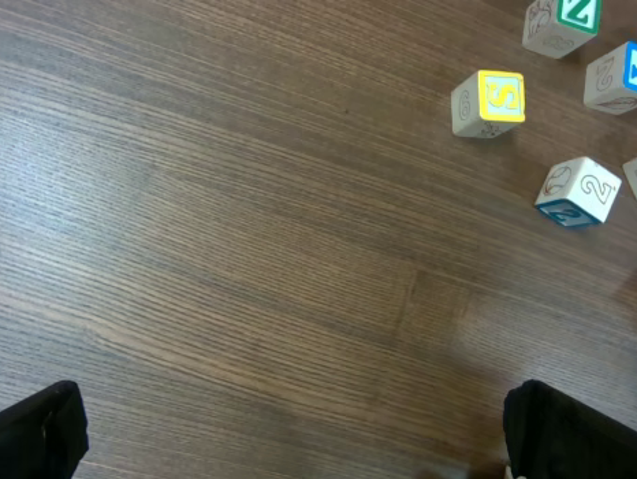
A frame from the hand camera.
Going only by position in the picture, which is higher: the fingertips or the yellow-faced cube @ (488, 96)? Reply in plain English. In the picture, the yellow-faced cube @ (488, 96) appears higher than the fingertips.
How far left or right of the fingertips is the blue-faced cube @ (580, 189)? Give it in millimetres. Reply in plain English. To line the gripper up with the blue-faced cube @ (580, 189), it needs to move 163 millimetres to the right.
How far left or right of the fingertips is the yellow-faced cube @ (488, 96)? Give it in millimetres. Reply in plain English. To line the gripper up with the yellow-faced cube @ (488, 96), it needs to move 105 millimetres to the right.
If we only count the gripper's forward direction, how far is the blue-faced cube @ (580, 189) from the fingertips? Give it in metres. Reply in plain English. In the gripper's forward direction, the gap from the tips to the blue-faced cube @ (580, 189) measures 0.179 metres.
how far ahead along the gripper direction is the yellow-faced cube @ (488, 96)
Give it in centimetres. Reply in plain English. Only counting the approach direction, the yellow-faced cube @ (488, 96) is forward of the fingertip plane by 19.4 centimetres.
